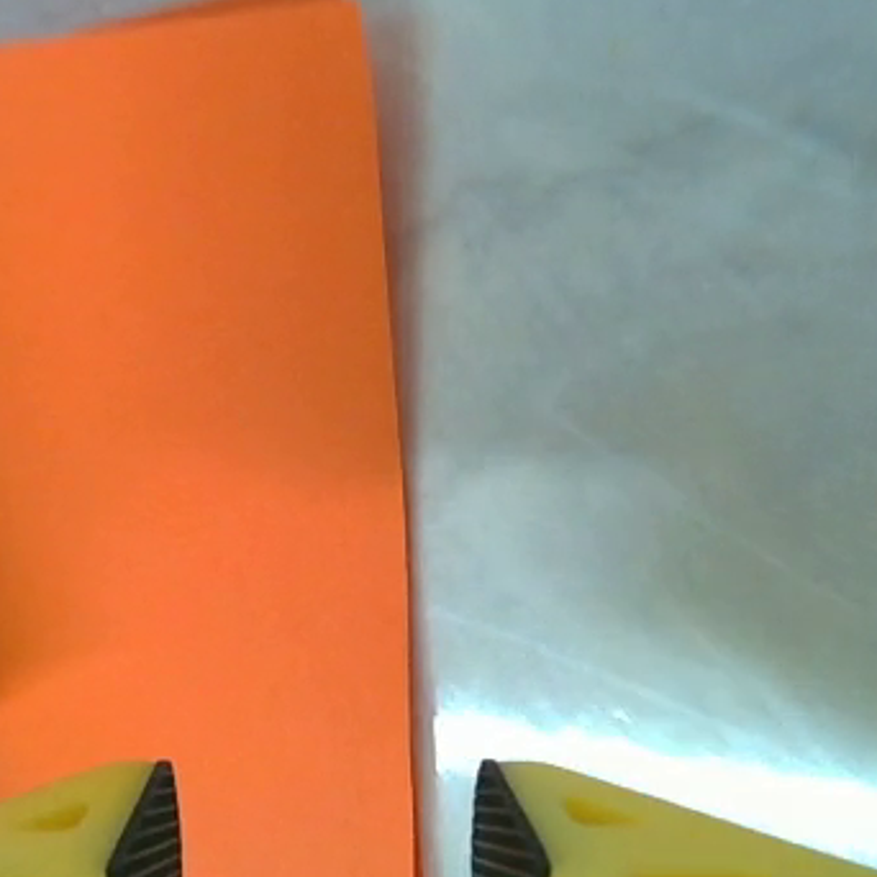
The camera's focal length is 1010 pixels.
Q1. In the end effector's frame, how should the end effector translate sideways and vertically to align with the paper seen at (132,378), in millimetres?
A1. 25 millimetres to the left; 20 millimetres up

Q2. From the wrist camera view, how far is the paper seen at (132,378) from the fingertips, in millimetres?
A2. 63 millimetres

